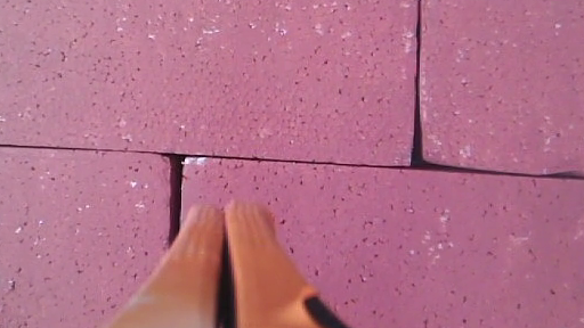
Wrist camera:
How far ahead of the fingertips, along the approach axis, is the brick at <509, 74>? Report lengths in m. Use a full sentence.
Along the tool axis, the brick at <509, 74> sits beyond the tool tip by 0.145 m.
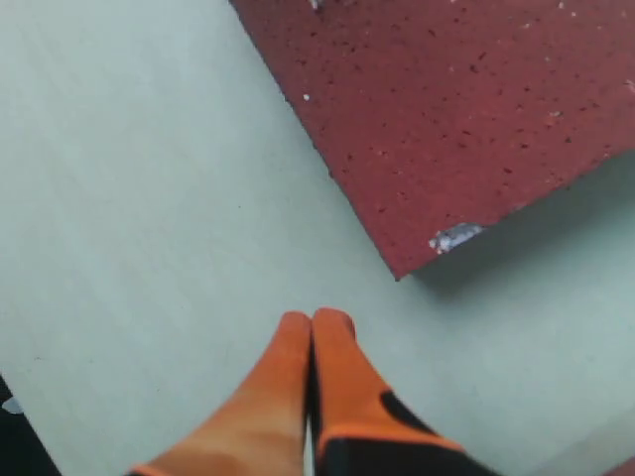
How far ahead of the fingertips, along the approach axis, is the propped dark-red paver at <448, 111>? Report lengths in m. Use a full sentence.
Along the tool axis, the propped dark-red paver at <448, 111> sits beyond the tool tip by 0.061 m.
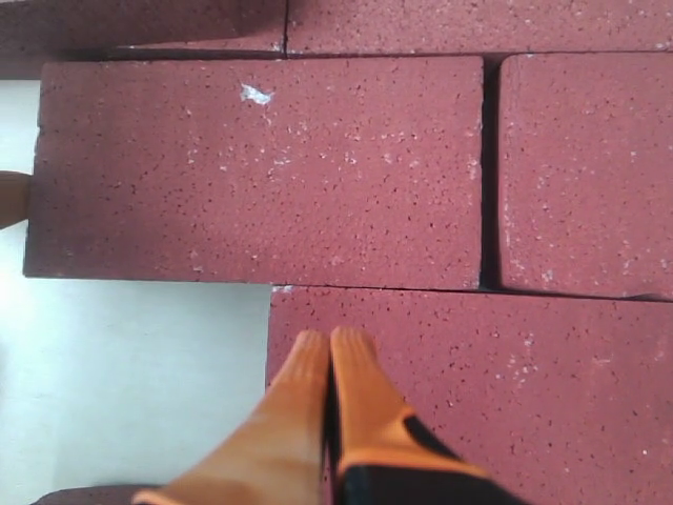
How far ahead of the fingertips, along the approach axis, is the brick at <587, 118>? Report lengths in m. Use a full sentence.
Along the tool axis, the brick at <587, 118> sits beyond the tool tip by 0.151 m.
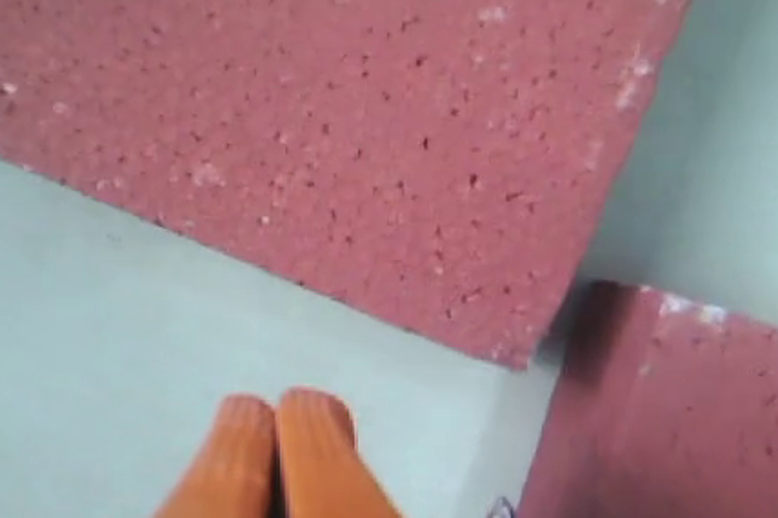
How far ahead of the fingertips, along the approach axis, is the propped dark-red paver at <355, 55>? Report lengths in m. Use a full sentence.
Along the tool axis, the propped dark-red paver at <355, 55> sits beyond the tool tip by 0.070 m.
